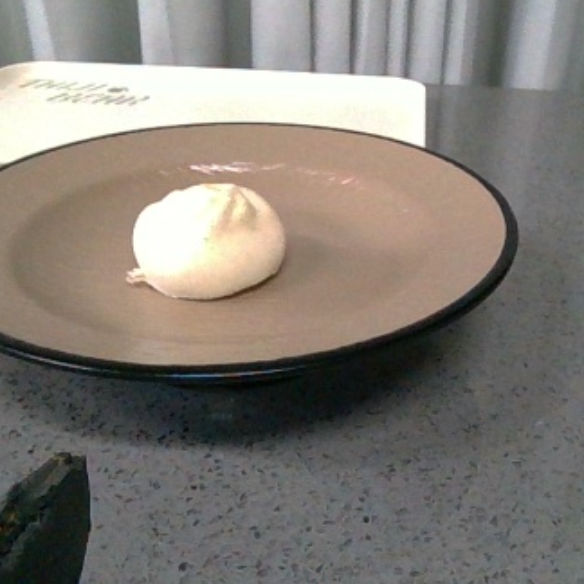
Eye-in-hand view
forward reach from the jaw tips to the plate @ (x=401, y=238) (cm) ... 20.2
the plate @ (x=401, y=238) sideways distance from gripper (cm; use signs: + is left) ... -3.1
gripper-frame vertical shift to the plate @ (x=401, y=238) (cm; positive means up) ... -5.4
